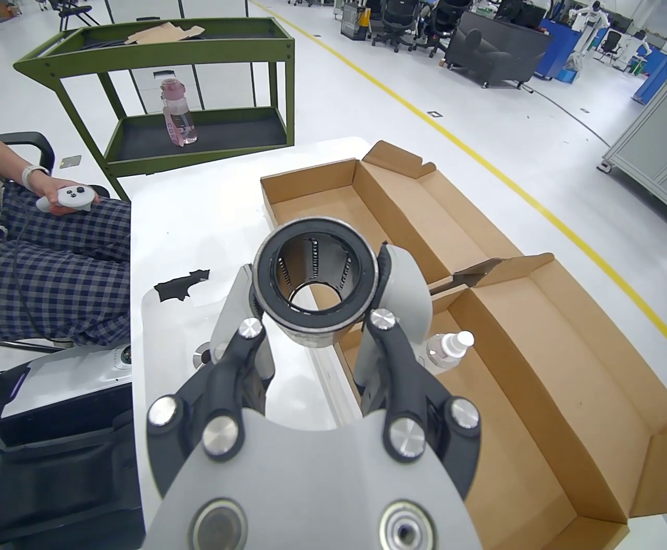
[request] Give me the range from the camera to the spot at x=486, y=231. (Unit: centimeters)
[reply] 52.6 cm.
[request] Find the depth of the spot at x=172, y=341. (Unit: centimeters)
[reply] 36.0 cm.
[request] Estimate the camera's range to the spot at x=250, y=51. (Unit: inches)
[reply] 25.9 in.
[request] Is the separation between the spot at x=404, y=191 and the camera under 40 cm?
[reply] No.
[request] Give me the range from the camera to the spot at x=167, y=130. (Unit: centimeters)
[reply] 90.7 cm.
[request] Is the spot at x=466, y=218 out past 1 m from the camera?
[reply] No.
